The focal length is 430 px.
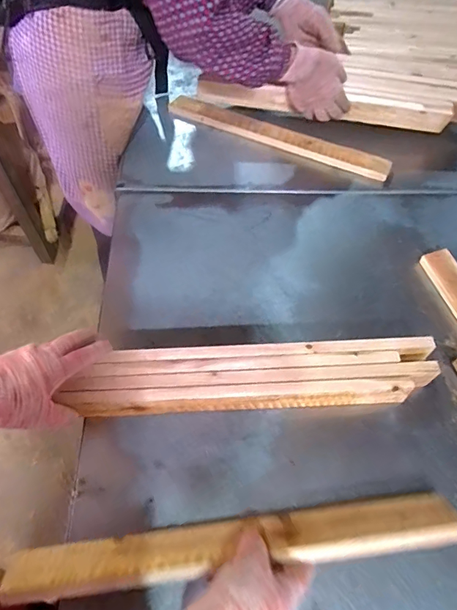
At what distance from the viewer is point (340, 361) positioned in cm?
57.5

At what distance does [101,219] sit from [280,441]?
0.68 meters

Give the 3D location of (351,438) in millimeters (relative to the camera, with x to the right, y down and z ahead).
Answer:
(167, 181, 582)

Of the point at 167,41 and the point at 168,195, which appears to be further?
the point at 168,195

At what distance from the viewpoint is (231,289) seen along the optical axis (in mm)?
693

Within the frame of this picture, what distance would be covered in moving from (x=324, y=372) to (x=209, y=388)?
0.508 ft

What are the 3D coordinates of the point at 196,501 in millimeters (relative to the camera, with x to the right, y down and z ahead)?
(-39, 241, 522)

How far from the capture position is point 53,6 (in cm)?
67.2

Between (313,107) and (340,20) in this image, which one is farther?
(340,20)

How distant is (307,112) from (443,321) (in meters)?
0.47

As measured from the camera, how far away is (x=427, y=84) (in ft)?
2.85

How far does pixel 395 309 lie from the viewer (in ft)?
2.25

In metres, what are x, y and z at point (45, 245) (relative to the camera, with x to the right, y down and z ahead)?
(-0.689, -0.222, 1.609)

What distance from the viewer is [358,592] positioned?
0.48 meters

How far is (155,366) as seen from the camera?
56.1 cm

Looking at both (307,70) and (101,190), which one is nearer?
(307,70)

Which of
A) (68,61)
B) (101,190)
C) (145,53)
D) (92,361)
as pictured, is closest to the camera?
(92,361)

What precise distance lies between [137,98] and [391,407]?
0.72 metres

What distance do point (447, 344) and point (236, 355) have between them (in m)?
0.34

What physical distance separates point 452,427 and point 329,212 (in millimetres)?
412

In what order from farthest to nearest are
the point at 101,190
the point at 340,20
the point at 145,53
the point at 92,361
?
the point at 340,20
the point at 101,190
the point at 145,53
the point at 92,361

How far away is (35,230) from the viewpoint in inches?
59.92

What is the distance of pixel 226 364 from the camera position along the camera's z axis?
22.21 inches
